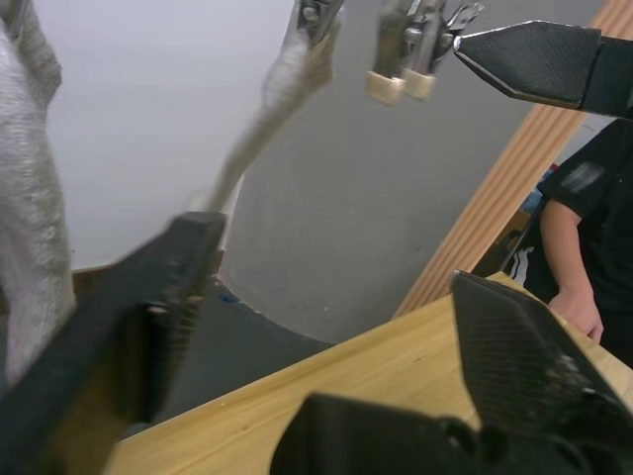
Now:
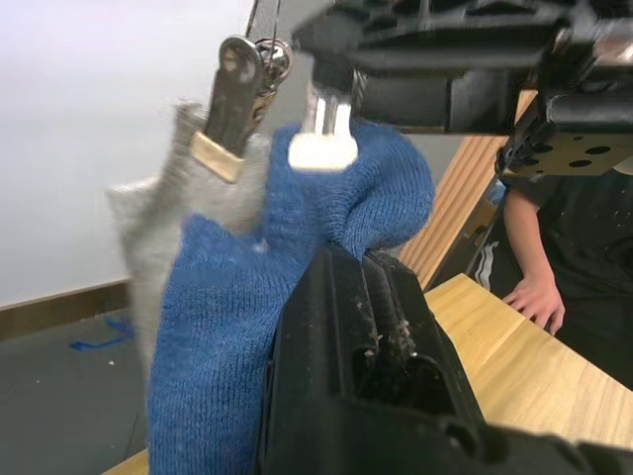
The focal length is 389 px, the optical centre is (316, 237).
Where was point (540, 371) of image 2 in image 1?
hidden
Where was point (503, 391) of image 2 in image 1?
hidden
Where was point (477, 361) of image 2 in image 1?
hidden
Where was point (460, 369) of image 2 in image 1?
on the gripper
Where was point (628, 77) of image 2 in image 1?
out of view
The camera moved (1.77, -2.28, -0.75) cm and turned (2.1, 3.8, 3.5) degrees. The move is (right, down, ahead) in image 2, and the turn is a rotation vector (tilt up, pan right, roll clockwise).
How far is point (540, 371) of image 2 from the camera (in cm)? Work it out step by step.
Match in image 1: hidden, so can't triangulate
Depth: about 43.2 cm
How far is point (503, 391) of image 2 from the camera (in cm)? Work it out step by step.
Match in image 1: hidden, so can't triangulate
Depth: about 40.1 cm
